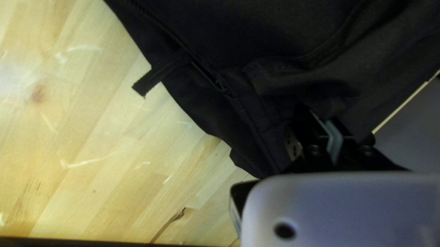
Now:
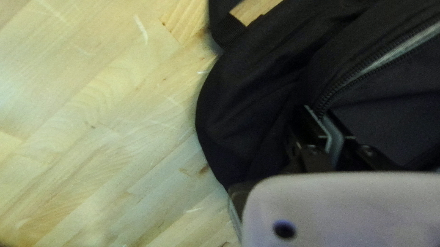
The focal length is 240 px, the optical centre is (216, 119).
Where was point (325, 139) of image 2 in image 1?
on the gripper
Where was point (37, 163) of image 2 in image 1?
out of view
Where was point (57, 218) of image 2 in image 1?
out of view
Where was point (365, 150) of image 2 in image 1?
on the gripper
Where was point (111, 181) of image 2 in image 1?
out of view
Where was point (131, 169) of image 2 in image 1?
out of view
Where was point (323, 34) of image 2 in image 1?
out of view
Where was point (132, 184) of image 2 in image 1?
out of view
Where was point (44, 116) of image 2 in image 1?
out of view
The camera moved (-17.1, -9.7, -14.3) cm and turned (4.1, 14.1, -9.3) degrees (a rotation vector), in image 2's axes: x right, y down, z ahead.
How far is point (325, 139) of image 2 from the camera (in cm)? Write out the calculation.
Match in image 1: it moves with the camera, so can't triangulate
Depth ≈ 11.7 cm
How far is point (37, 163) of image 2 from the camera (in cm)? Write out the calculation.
Match in image 1: out of view, so can't triangulate
Depth ≈ 20.1 cm
